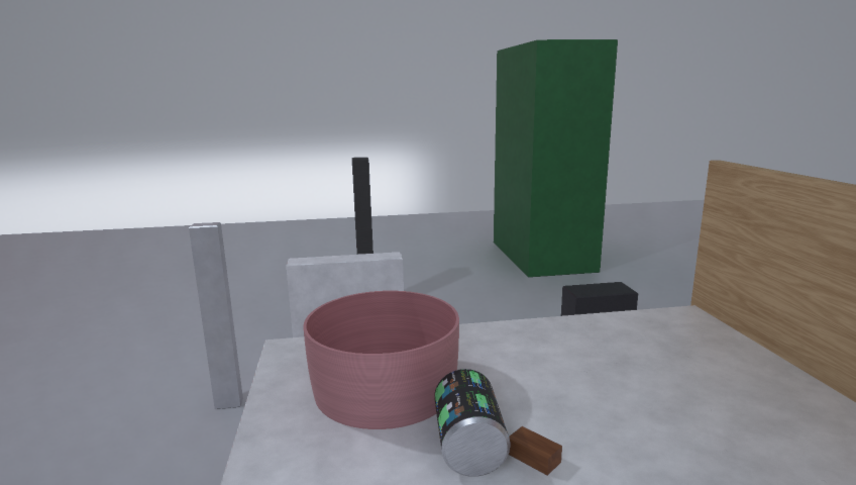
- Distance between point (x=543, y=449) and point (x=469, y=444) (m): 0.088
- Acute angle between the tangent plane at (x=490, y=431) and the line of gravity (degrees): 0
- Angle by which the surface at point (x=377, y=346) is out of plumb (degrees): 7
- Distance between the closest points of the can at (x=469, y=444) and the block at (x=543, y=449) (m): 0.007
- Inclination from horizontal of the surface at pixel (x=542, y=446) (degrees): 0
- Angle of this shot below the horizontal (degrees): 16
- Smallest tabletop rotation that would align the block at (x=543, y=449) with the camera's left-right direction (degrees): 44
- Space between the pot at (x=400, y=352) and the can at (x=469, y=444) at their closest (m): 0.006
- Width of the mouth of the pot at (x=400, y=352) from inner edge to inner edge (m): 0.203
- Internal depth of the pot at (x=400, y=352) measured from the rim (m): 0.101
